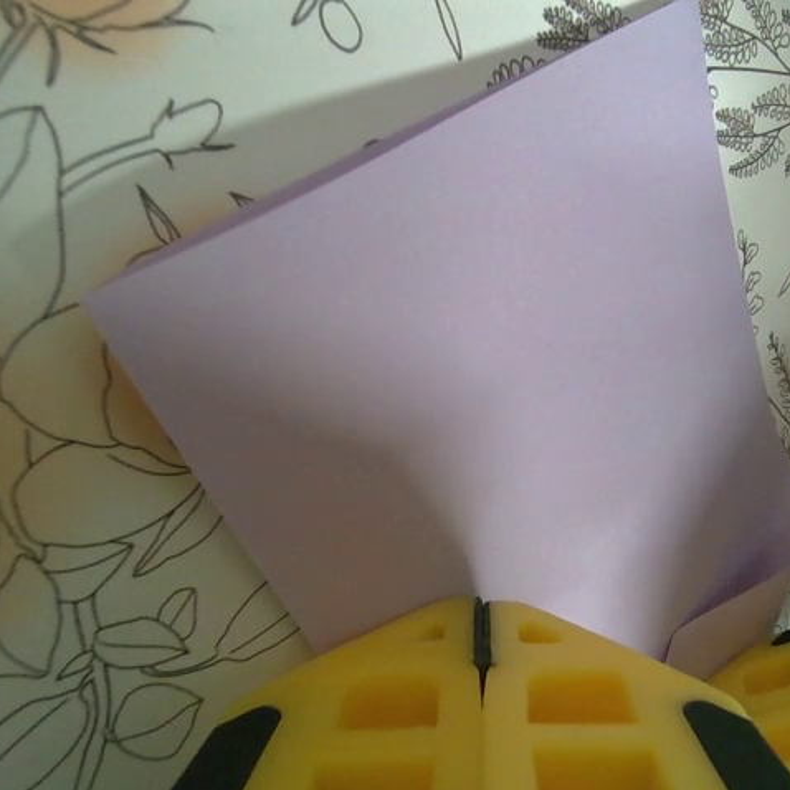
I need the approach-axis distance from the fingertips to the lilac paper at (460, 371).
0.9 centimetres
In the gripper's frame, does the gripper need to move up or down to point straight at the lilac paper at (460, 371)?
up
